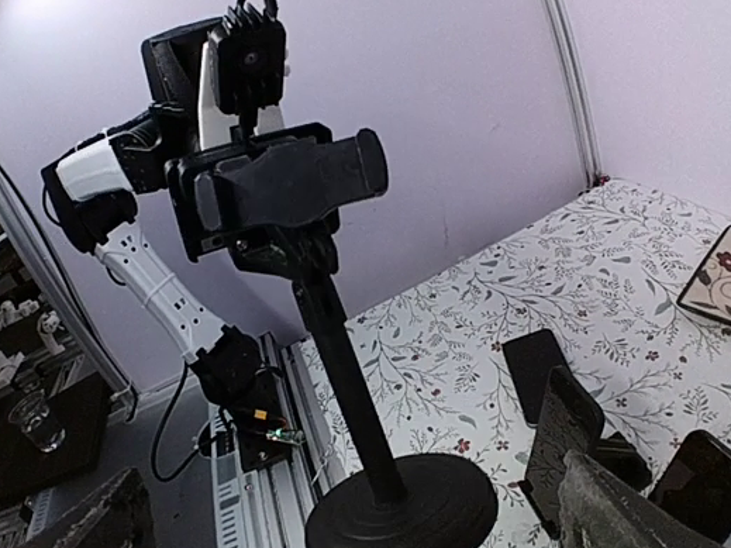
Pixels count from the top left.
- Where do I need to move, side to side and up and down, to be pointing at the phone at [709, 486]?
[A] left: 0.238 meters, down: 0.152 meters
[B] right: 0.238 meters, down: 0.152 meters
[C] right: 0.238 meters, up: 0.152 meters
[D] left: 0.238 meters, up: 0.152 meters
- B
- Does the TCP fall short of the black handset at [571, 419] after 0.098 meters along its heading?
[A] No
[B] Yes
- B
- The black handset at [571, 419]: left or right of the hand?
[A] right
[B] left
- A
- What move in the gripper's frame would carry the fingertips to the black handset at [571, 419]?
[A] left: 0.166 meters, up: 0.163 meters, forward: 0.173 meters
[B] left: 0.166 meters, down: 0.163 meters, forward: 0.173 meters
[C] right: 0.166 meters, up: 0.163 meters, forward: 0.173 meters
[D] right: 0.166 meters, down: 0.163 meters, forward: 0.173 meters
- D
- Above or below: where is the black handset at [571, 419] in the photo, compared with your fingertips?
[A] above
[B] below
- A
